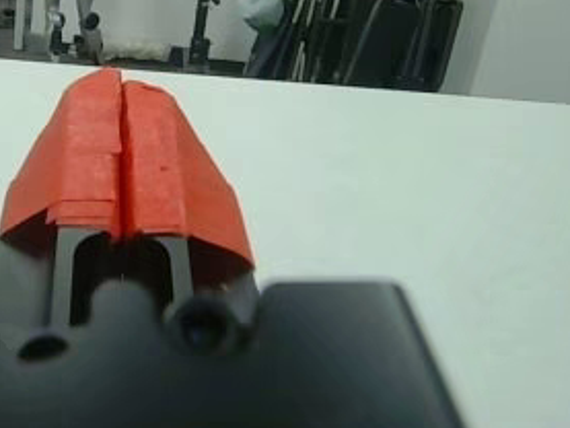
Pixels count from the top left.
Which is closer to where the photo was taken from, the spot at (556, 75) or the spot at (282, 186)?
the spot at (282, 186)
What's the distance to the spot at (507, 381) from the camera position? Round it. Don't use digits.
twenty-eight centimetres
nearer the camera? the spot at (159, 33) or the spot at (332, 194)
the spot at (332, 194)
Tell me which of the spot at (285, 177) and the spot at (136, 11) is more distant from the lens.
the spot at (136, 11)
